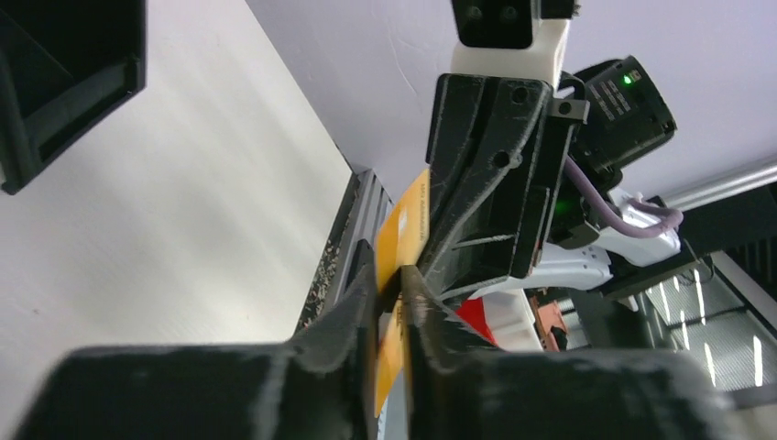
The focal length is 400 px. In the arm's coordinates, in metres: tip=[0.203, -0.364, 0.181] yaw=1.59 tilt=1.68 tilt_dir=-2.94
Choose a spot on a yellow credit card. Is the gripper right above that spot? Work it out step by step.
Yellow credit card: at (403, 234)
Spot straight below the gripper: (102, 391)
Offset right in the picture ≈ -0.012 m (as if seen from straight overhead; perspective puts the point's pixel right of the landing spot)
Offset up in the picture ≈ 0.002 m
Picture right, in the arm's axes = (cos(yaw), sin(yaw)) = (cos(1.59), sin(1.59)) = (-0.019, 1.000)
Picture up, in the arm's axes = (-sin(yaw), cos(yaw)) = (-1.000, -0.019)
Move = offset right × picture right + offset up × picture up = -0.012 × (-0.019, 1.000) + 0.002 × (-1.000, -0.019) = (-0.002, -0.012) m
Goal = tip + move = (0.203, -0.364) + (-0.002, -0.012) = (0.201, -0.376) m
Distance to move = √((-0.002)² + (-0.012)²) = 0.012 m
Lined up (within 0.02 m)? 0.012 < 0.02, so yes
